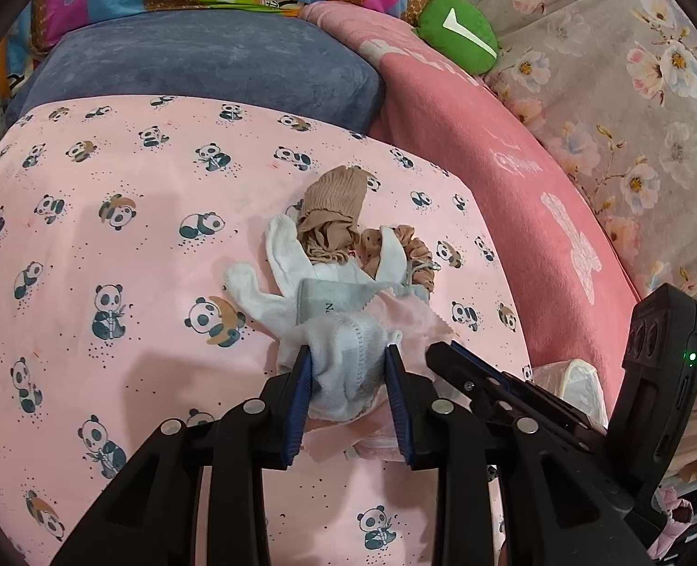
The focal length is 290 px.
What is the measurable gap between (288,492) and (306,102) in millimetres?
570

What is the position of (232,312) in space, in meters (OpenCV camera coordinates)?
(-0.071, 0.018, 0.163)

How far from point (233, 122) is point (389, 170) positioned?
177 mm

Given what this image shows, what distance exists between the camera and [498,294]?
0.962 ft

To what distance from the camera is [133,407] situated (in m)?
0.11

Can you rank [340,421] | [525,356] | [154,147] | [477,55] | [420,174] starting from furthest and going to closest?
1. [477,55]
2. [420,174]
3. [525,356]
4. [154,147]
5. [340,421]

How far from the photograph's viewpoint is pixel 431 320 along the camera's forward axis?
18.2 centimetres

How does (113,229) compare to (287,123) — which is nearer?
(113,229)

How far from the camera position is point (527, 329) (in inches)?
16.40

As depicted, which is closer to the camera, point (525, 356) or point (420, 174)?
point (525, 356)

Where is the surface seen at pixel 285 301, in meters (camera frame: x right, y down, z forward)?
(-0.037, 0.011, 0.164)

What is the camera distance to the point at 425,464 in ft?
0.21

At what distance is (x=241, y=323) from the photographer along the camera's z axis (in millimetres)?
163

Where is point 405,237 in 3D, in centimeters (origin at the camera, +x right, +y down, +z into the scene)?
(4.9, -4.0, 24.1)

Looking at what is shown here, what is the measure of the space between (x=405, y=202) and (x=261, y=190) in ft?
0.48

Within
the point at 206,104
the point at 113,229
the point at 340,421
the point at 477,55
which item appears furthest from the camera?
the point at 477,55

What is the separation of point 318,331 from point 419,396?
5.4 cm

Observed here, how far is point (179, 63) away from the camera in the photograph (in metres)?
0.26

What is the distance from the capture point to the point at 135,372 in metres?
0.12

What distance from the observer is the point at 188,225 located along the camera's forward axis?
0.17m

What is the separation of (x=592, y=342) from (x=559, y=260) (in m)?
0.15

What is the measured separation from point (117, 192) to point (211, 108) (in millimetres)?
138

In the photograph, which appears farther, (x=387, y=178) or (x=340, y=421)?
(x=387, y=178)
